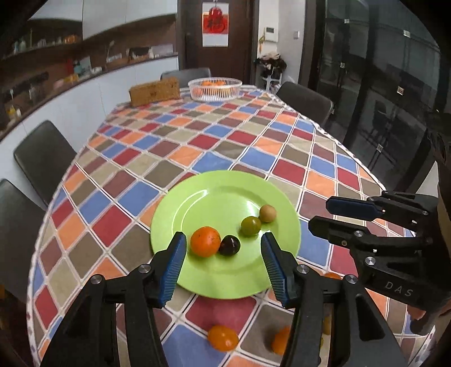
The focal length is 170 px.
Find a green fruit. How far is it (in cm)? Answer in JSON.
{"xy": [251, 224], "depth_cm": 23.5}
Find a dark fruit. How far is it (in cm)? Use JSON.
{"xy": [230, 245], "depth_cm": 21.1}
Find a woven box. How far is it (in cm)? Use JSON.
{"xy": [165, 89], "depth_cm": 70.5}
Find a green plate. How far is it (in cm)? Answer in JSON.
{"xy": [216, 199], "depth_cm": 29.2}
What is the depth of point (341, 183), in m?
0.337
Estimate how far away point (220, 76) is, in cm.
195.1
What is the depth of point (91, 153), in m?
0.423
